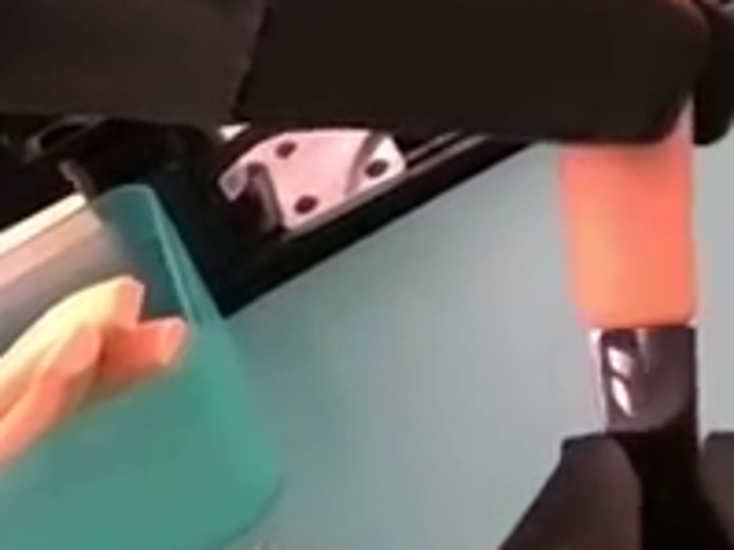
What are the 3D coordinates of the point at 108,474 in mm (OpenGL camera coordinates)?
(-71, -56, -349)

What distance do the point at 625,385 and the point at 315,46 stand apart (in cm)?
4.0

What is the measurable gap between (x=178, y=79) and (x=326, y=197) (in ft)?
1.181

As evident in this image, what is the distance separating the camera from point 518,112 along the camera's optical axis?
0.101m

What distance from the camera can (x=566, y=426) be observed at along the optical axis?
13.34 inches

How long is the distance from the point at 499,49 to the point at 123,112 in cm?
3.4

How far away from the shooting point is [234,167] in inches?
18.96

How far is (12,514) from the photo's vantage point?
34.7 cm

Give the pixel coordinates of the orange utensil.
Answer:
(632, 227)

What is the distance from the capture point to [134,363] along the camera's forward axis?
1.124 ft

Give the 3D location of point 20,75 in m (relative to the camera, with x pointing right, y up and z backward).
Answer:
(-0.030, 0.018, -0.113)

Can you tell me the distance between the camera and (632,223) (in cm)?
10.4

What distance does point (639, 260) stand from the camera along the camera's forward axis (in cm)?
10.4

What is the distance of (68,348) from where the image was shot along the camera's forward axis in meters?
0.332

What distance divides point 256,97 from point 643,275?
37 mm
